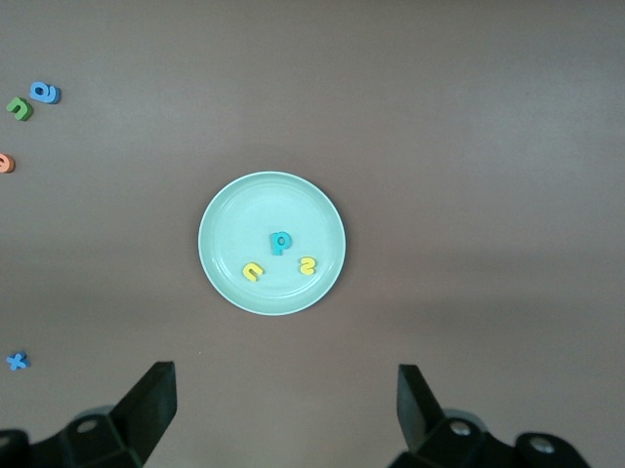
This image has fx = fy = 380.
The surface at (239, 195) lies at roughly 514 mm from the camera.
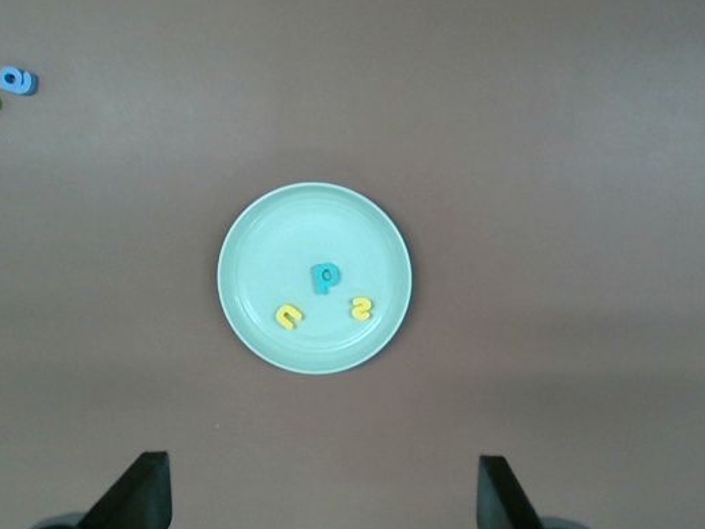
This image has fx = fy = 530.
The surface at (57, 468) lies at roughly 605 mm from the camera.
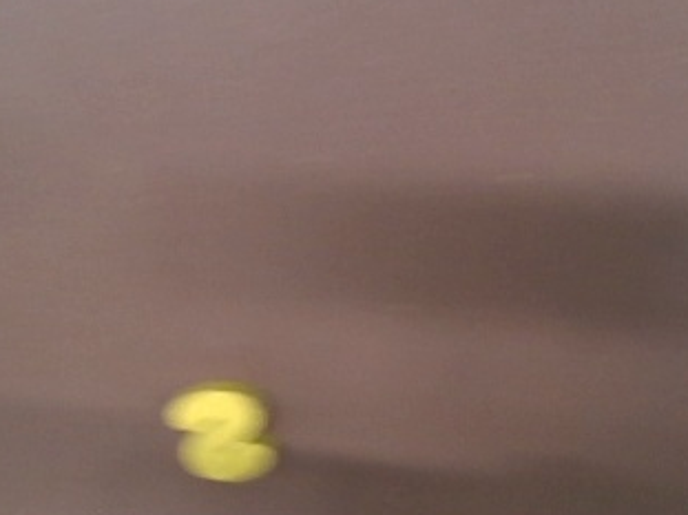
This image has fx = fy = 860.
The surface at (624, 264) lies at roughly 204 mm from the camera.
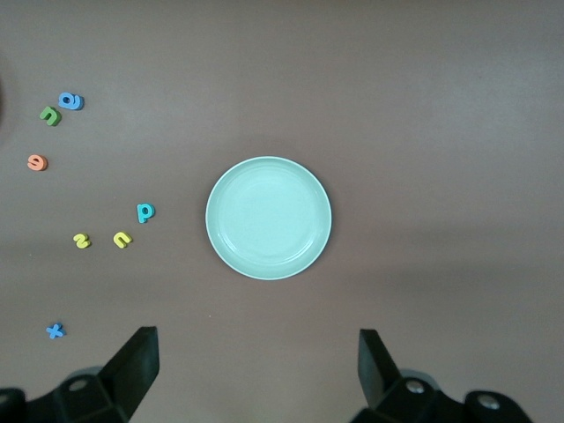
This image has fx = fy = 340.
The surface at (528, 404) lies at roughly 604 mm from the camera.
